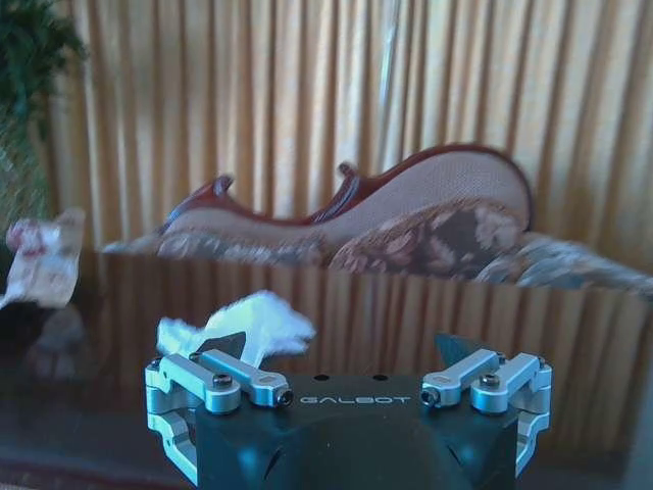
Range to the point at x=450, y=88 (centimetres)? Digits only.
217
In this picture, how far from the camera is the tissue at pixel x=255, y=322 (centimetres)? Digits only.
36
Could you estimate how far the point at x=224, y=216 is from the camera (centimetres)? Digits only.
183
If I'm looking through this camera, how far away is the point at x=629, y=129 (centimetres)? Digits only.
209
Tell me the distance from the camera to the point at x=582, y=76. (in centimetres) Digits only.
207
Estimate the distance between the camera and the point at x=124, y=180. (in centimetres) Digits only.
247
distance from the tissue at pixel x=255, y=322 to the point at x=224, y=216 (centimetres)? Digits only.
153
